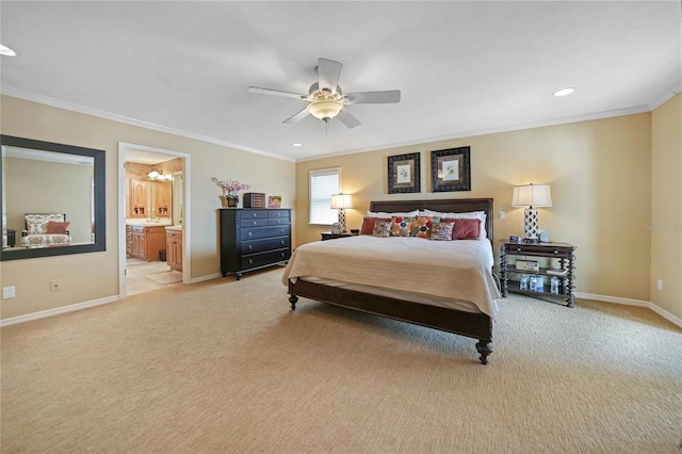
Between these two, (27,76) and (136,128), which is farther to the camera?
(136,128)

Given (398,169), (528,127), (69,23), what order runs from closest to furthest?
(69,23) → (528,127) → (398,169)

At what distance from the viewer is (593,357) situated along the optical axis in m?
2.20

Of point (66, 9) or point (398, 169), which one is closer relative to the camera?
point (66, 9)

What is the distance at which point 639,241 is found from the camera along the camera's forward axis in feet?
11.0

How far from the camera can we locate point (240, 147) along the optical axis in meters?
5.22

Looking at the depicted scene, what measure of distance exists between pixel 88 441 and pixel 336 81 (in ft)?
9.30

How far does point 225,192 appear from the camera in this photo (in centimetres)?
504

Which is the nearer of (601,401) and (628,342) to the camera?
(601,401)

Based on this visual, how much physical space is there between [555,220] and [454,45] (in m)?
3.12

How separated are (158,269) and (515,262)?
688 cm

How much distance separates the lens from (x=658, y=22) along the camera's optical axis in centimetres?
184

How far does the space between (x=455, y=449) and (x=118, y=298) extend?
436cm

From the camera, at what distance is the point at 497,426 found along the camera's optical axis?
1.51 metres

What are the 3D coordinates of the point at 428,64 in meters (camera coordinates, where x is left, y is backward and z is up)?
(-0.79, -2.35, 1.45)

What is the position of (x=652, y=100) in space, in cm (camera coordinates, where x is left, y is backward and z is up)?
(-367, -310, 149)

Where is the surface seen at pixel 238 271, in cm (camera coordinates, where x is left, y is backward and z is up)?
(184, -471, -79)

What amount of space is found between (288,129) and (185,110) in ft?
4.61

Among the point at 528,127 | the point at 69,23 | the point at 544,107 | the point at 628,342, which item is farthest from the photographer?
the point at 528,127

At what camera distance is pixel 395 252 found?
8.98 ft

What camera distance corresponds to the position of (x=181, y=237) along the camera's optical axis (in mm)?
4895

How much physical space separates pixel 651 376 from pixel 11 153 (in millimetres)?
6286

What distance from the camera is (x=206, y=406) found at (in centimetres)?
167
